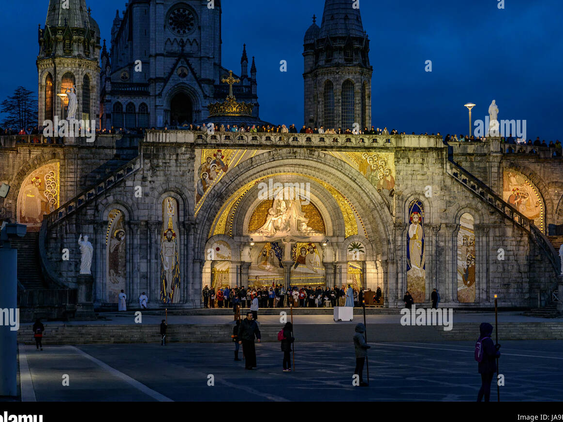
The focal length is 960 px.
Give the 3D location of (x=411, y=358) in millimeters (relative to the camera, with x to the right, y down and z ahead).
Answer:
(4202, 4755, 30861)

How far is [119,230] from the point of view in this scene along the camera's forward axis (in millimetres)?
53113

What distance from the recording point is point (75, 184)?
2175 inches

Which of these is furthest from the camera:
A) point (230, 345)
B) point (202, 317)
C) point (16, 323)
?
point (202, 317)

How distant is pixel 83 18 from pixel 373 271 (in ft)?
78.1

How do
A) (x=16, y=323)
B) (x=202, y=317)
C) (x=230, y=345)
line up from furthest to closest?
(x=202, y=317) → (x=230, y=345) → (x=16, y=323)

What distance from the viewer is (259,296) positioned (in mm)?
54422

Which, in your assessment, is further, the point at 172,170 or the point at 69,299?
the point at 172,170

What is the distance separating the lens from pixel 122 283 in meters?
52.9

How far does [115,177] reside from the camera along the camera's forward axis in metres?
52.5

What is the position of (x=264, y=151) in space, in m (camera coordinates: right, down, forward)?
(-0.95, -3.40, 54.33)

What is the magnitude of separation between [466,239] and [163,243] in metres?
17.5

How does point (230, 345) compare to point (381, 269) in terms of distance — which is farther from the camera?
point (381, 269)

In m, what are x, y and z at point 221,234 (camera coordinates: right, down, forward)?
(-3.50, 1.35, 55.72)

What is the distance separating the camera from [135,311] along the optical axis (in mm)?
50530

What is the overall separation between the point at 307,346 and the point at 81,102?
2795cm

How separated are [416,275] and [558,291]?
936 cm

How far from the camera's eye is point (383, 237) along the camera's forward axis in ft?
181

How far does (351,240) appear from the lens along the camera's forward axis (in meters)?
56.5

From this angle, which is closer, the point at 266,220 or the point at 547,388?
the point at 547,388

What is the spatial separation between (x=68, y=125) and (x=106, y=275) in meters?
9.05

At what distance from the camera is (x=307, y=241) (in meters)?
56.7
